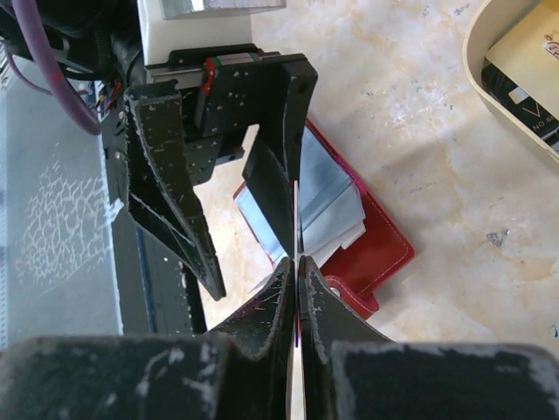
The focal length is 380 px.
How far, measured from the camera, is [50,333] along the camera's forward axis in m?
0.56

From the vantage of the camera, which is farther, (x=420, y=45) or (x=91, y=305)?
(x=91, y=305)

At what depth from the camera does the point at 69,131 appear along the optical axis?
61.8cm

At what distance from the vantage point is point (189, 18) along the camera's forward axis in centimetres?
17.4

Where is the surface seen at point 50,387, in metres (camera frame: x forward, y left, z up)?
(0.032, 0.019, -0.015)

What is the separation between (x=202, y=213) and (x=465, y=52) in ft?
0.54

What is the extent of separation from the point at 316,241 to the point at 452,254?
0.311ft

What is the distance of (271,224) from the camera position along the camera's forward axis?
0.26 metres

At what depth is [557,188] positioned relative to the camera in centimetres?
19.7

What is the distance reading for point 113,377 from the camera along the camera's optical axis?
32mm

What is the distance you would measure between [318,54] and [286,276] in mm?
256

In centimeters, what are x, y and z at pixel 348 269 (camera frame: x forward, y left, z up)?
(25.8, -4.8, -4.1)

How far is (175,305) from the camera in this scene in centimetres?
39.8

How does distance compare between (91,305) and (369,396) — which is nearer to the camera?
(369,396)

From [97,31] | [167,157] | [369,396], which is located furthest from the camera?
[97,31]

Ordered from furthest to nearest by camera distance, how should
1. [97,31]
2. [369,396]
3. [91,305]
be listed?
[91,305] → [97,31] → [369,396]

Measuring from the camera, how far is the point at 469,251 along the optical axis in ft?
0.73

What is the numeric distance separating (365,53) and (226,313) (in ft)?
0.83

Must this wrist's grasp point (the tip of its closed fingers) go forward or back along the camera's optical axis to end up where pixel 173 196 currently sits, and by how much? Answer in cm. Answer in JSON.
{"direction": "forward", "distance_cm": 4.6}

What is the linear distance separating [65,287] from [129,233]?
173mm

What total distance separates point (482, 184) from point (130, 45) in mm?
222

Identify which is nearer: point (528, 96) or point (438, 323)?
point (528, 96)

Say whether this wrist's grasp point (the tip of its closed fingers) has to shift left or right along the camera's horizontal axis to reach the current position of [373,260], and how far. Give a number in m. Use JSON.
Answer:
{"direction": "right", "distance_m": 0.056}

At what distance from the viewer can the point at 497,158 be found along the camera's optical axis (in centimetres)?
21.9

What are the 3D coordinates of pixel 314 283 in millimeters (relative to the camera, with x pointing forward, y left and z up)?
(111, -10, -22)

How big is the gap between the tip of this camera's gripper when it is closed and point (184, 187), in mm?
81

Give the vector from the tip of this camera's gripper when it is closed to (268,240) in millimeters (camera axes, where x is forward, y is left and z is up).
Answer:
(166, 16, -3)
